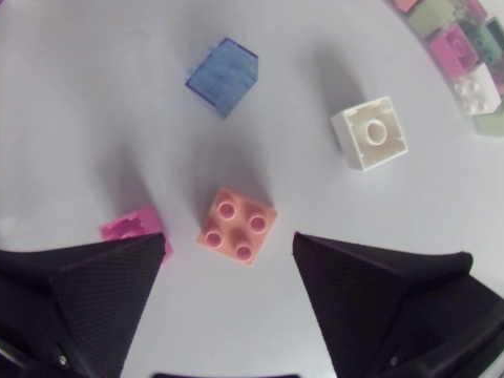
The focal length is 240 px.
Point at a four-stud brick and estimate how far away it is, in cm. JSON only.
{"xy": [236, 227], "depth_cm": 11.4}
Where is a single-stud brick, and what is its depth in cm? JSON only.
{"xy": [371, 132], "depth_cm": 10.6}
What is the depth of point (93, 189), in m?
0.14
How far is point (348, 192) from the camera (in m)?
0.13
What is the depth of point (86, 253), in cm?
6.3
